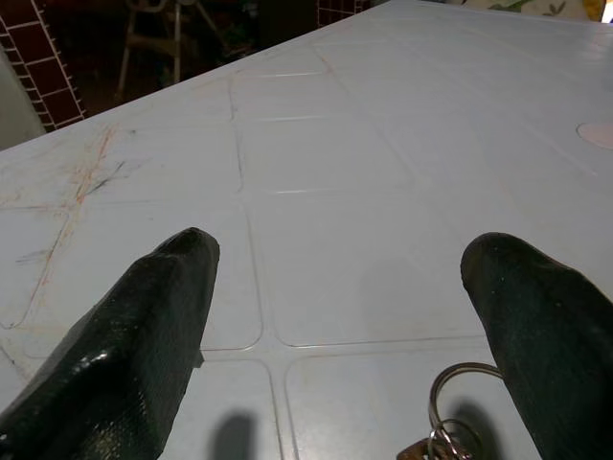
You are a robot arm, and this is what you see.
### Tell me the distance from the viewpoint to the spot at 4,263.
203 millimeters.

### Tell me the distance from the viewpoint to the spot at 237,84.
391 millimeters.

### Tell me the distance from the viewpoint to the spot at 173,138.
304 millimeters.

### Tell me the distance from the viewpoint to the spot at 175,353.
73 millimeters.

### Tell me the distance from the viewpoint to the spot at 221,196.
241 millimeters.

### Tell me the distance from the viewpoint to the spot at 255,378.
147 millimeters.

